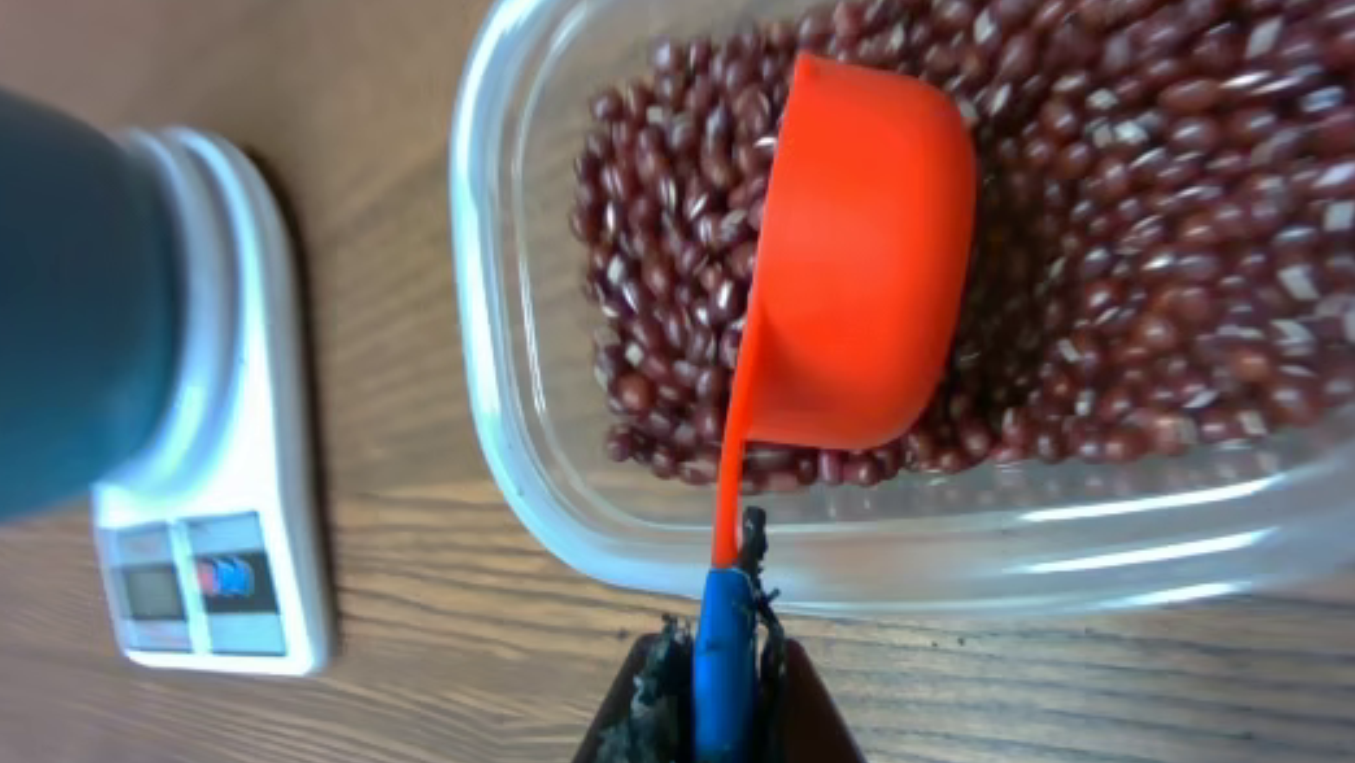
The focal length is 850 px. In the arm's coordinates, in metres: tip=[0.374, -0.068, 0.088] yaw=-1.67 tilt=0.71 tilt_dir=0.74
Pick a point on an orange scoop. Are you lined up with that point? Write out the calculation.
Orange scoop: at (865, 237)
Going straight down, the gripper lands at: (999, 550)
Error right in the picture: about 0.001 m
Error up in the picture: about 0.054 m
Picture right, in the arm's axes = (cos(yaw), sin(yaw)) = (cos(-1.67), sin(-1.67)) = (-0.099, -0.995)
Picture up, in the arm's axes = (-sin(yaw), cos(yaw)) = (0.995, -0.099)
Move = error right * picture right + error up * picture up = 0.001 * (-0.099, -0.995) + 0.054 * (0.995, -0.099) = (0.054, -0.006) m
Target = tip + move = (0.374, -0.068) + (0.054, -0.006) = (0.428, -0.074) m
Distance to move = sqrt(0.054^2 + (-0.006)^2) = 0.054 m
Lined up (within 0.02 m)? 0.054 >= 0.02, so no
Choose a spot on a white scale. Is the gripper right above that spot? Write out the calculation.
White scale: at (208, 535)
Going straight down, the gripper lands at: (999, 550)
Error right in the picture: about -0.303 m
Error up in the picture: about -0.025 m
Picture right, in the arm's axes = (cos(yaw), sin(yaw)) = (cos(-1.67), sin(-1.67)) = (-0.099, -0.995)
Picture up, in the arm's axes = (-sin(yaw), cos(yaw)) = (0.995, -0.099)
Move = error right * picture right + error up * picture up = -0.303 * (-0.099, -0.995) + (-0.025) * (0.995, -0.099) = (0.005, 0.304) m
Target = tip + move = (0.374, -0.068) + (0.005, 0.304) = (0.379, 0.236) m
Distance to move = sqrt(0.005^2 + 0.304^2) = 0.304 m
Lined up (within 0.02 m)? 0.304 >= 0.02, so no
